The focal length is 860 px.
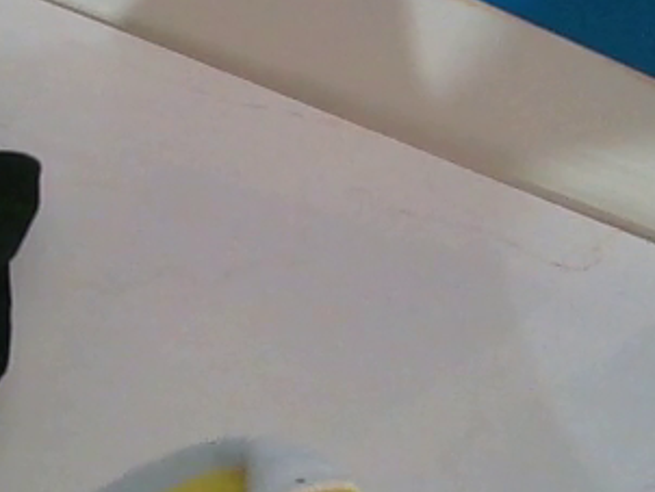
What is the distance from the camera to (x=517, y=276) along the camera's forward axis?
2.095 ft

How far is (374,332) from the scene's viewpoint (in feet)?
1.76

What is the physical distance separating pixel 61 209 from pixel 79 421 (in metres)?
0.12

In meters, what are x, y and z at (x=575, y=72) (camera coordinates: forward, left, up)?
(0.627, -0.177, 0.125)

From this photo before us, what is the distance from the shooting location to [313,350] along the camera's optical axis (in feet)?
1.66

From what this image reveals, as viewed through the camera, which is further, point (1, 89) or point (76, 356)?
point (1, 89)

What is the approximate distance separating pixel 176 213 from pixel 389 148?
200 millimetres

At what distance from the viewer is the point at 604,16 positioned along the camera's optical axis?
1.932 ft

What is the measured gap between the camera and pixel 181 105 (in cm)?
56.0

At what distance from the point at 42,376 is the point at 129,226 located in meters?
0.11

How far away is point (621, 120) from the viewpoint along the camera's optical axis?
66.6 cm

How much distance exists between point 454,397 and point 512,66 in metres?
0.24

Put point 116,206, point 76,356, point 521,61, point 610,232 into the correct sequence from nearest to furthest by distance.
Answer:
point 76,356 → point 116,206 → point 521,61 → point 610,232

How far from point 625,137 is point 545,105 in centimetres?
7.8

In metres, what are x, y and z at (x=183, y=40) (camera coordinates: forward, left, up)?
(0.589, 0.102, 0.145)

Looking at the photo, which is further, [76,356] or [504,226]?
[504,226]

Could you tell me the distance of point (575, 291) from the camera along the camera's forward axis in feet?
2.17

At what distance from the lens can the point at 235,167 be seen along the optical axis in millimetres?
554

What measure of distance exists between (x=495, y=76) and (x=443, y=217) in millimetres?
109

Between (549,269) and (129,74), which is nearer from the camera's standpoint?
(129,74)

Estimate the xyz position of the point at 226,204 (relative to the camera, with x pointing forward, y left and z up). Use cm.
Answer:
(53.4, 6.4, 2.6)

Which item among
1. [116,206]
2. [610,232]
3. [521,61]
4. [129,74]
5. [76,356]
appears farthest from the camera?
[610,232]

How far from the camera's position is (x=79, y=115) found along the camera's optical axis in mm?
512
